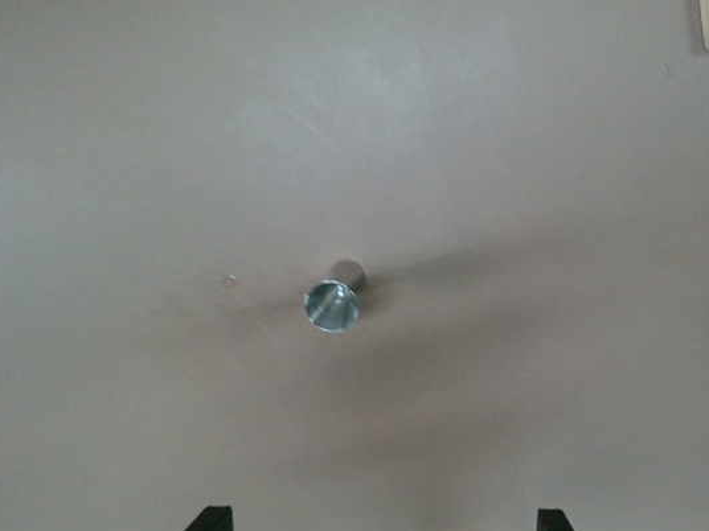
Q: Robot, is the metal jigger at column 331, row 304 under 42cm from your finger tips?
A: yep
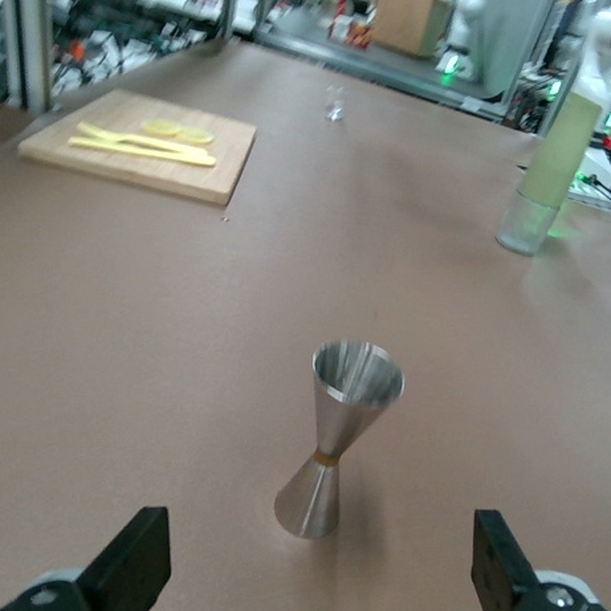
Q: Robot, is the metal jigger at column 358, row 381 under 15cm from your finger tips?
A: yep
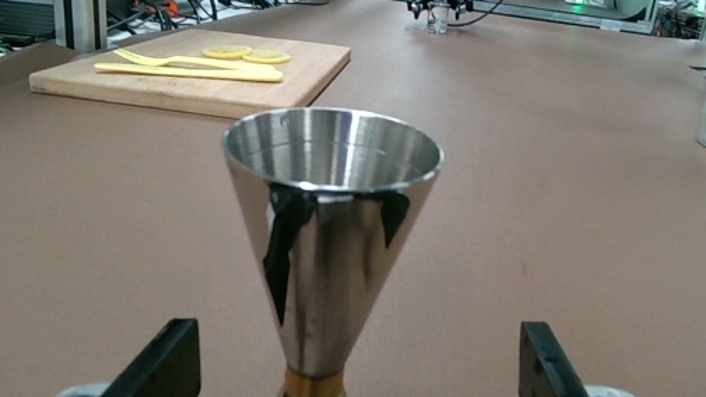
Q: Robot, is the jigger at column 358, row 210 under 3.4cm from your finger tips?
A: nope
